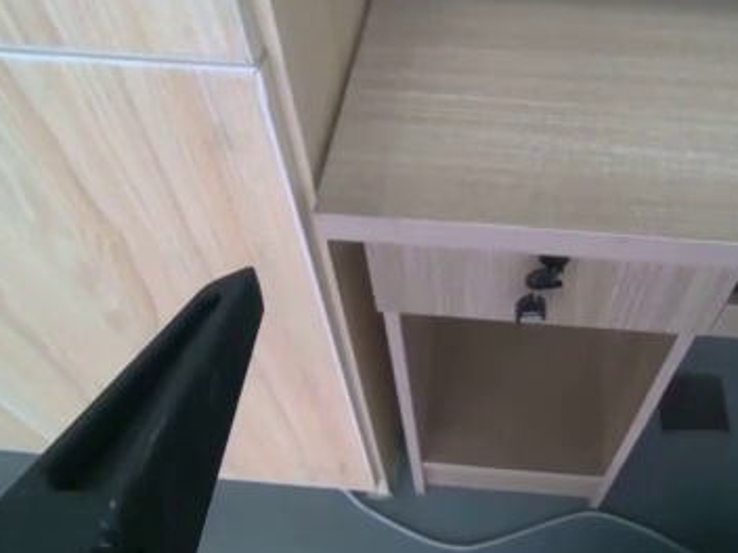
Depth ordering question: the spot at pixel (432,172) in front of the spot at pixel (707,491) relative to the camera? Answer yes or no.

yes

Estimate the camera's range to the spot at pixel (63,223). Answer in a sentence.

The scene depth at the spot at pixel (63,223) is 21.8 inches.

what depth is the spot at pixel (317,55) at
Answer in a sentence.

The camera's distance to the spot at pixel (317,55) comes out to 19.1 inches.

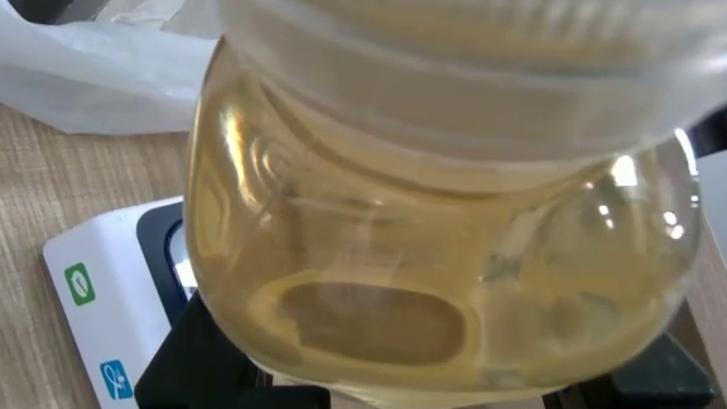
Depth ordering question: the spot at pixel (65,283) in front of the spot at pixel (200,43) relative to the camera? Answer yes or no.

yes

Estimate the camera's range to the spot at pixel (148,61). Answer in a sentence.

The scene depth at the spot at pixel (148,61) is 7.2 inches.

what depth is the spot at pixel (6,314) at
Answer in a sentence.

The camera's distance to the spot at pixel (6,314) comes out to 6.5 inches.

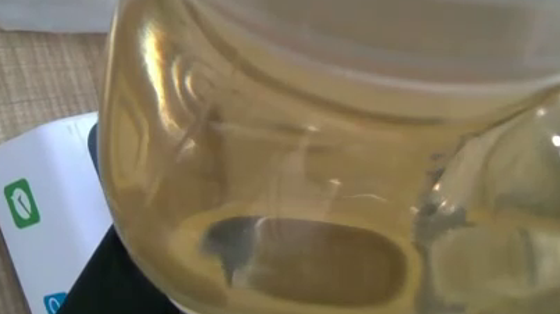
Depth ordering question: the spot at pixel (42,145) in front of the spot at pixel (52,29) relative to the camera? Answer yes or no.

yes

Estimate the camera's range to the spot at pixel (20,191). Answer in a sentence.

The scene depth at the spot at pixel (20,191) is 6.5 inches.

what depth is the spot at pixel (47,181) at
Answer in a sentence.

The camera's distance to the spot at pixel (47,181) comes out to 6.2 inches.

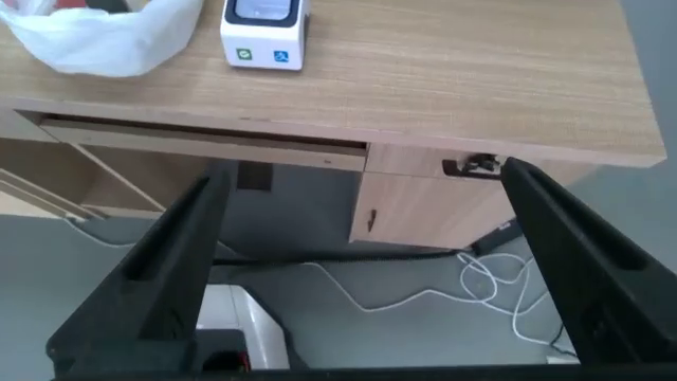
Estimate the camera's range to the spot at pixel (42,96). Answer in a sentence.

The scene depth at the spot at pixel (42,96) is 15.9 inches.

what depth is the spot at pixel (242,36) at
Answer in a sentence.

The camera's distance to the spot at pixel (242,36) comes out to 15.4 inches.

